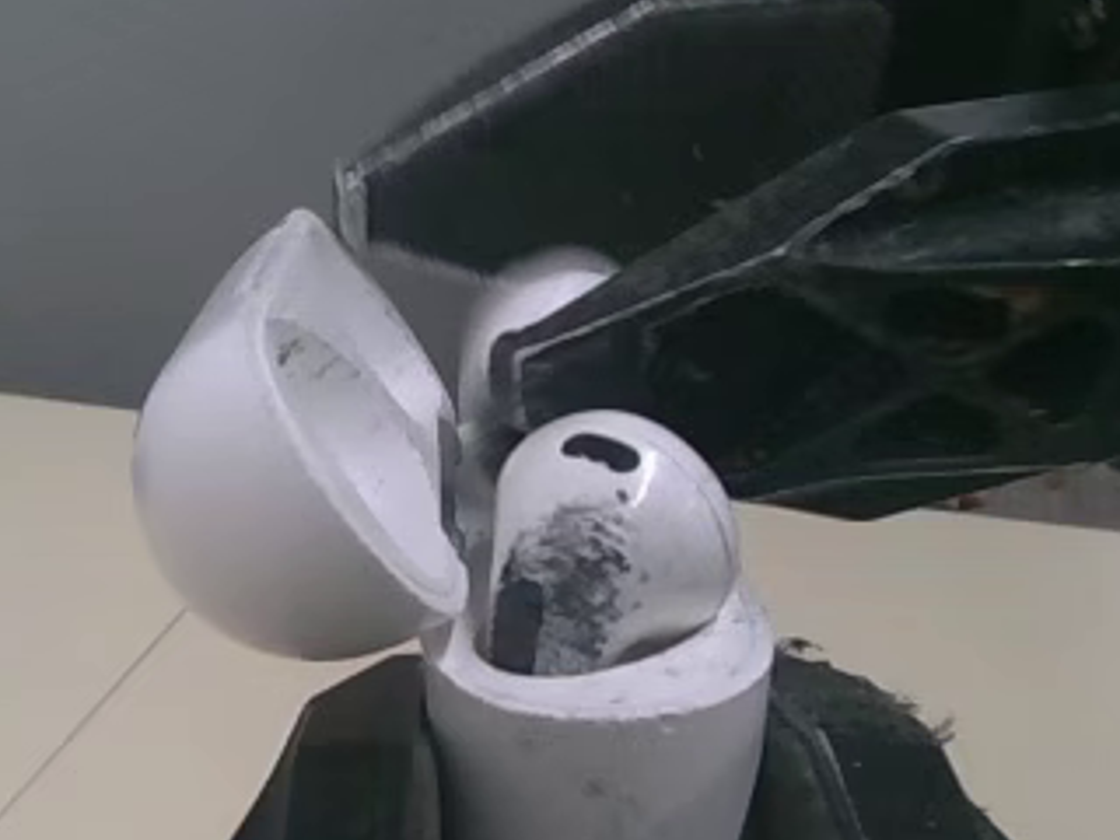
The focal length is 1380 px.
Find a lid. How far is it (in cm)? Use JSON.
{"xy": [295, 439], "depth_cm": 7.5}
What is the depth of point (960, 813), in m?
0.071
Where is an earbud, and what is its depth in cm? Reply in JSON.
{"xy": [614, 523], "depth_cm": 7.4}
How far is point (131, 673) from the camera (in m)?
0.421
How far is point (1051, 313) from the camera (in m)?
0.089
